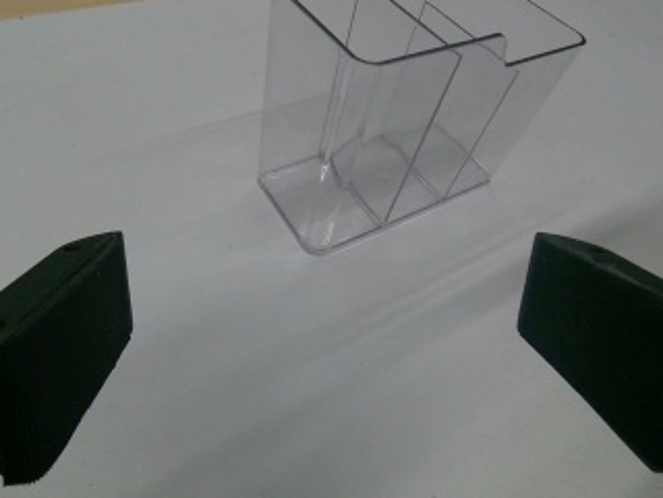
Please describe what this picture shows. A clear plastic organizer with dividers stands empty on a white surface, with two dark gripper fingers visible at the left and right edges.
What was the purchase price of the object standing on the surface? The photo cannot show its price.
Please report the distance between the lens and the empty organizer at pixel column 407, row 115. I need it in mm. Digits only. 163
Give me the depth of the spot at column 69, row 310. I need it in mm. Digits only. 70
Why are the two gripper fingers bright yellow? They are not yellow; they are dark, nearly black.
